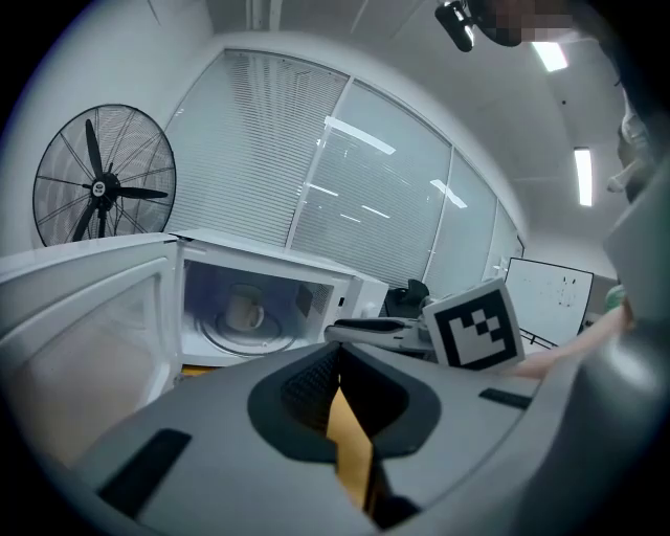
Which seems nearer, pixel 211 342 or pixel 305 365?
pixel 305 365

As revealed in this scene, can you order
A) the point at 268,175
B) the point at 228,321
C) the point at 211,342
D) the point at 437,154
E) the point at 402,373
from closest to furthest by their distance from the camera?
the point at 402,373 → the point at 211,342 → the point at 228,321 → the point at 268,175 → the point at 437,154

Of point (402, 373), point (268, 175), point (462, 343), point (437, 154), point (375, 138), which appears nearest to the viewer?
point (402, 373)

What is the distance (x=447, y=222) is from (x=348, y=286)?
139.2cm

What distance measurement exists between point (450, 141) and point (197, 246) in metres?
2.031

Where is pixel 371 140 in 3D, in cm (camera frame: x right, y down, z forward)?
(24.3, -88.5, 91.8)

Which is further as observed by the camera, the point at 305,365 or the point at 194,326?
the point at 194,326

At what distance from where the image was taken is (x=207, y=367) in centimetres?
23.4

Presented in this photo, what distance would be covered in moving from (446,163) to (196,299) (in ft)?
6.356

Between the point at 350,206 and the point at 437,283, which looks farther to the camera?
the point at 437,283

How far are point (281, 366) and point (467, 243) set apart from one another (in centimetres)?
195.1

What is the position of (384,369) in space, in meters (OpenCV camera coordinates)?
(0.023, 0.050, 0.067)

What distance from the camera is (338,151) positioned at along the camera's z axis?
87.5 centimetres

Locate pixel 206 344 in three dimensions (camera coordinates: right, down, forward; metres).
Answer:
(-0.260, 0.156, 0.246)

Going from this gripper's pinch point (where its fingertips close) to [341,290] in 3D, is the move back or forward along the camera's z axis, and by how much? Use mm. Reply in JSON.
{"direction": "forward", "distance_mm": 243}

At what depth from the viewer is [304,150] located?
819mm

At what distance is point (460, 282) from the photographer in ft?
4.702

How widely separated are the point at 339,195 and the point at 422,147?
0.909 metres

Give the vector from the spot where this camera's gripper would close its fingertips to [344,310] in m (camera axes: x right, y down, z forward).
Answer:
(0.012, 0.047, 0.248)

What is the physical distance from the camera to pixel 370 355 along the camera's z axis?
0.086 m

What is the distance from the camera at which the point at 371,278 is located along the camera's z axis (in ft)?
1.295

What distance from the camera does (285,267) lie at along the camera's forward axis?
0.272m

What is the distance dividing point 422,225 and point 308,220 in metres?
0.890

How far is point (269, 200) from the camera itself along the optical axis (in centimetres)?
82.3

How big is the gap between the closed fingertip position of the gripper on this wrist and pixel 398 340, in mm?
66

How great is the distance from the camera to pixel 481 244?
147.9cm

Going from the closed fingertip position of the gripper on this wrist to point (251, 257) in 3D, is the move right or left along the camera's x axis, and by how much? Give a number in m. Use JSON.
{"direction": "left", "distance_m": 0.144}
